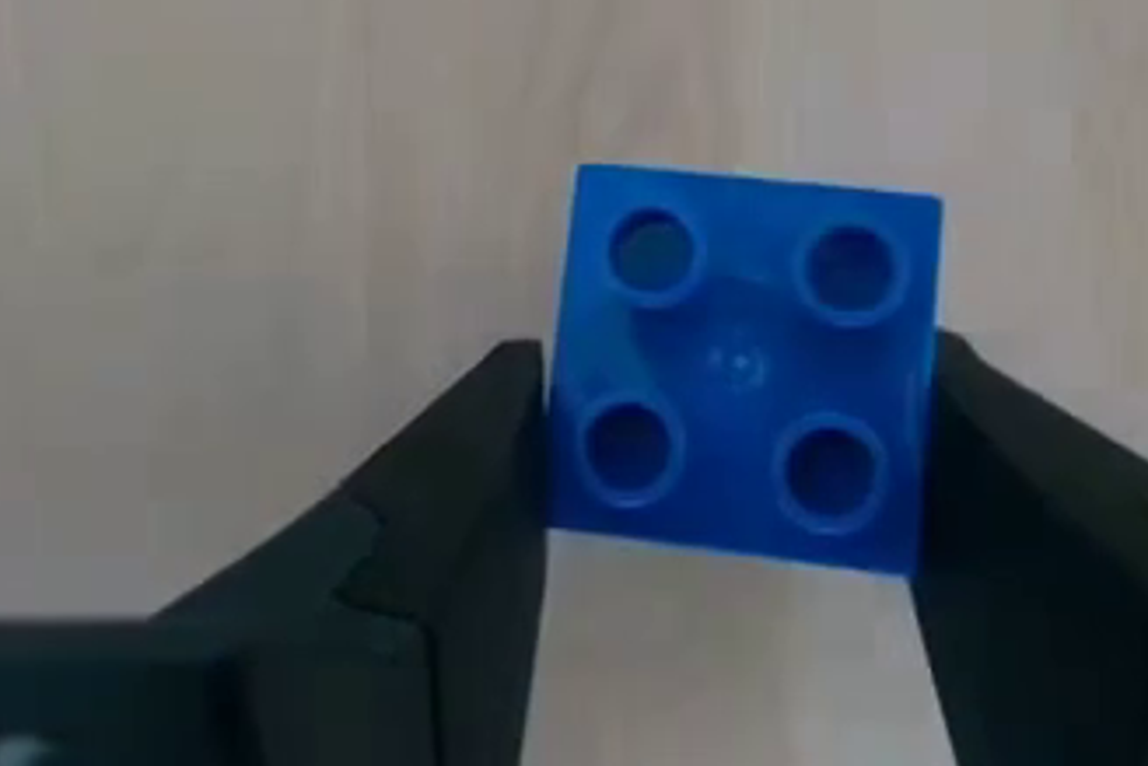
To grasp the small blue four-stud block near (743, 365), the gripper must open about 3.0 cm.
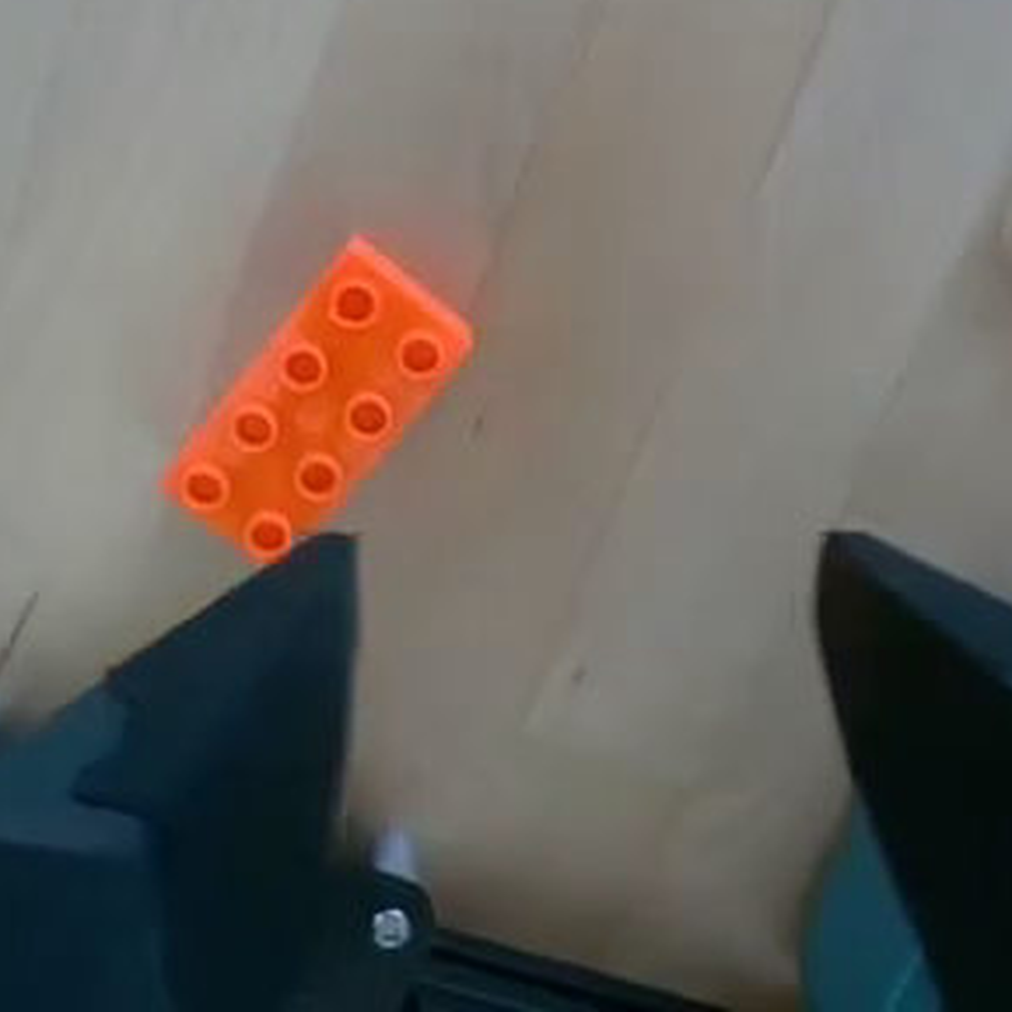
To grasp the long orange plastic brick near (327, 397), the gripper must open about 3.2 cm.
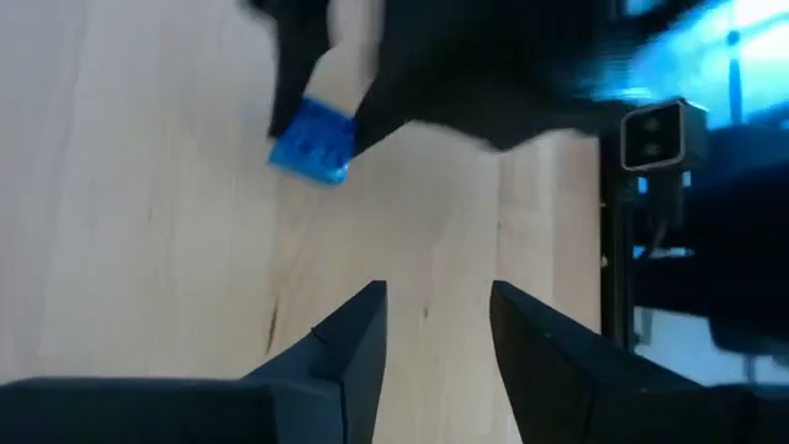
To grasp the held block near (314, 138), the gripper must open about 3.2 cm.
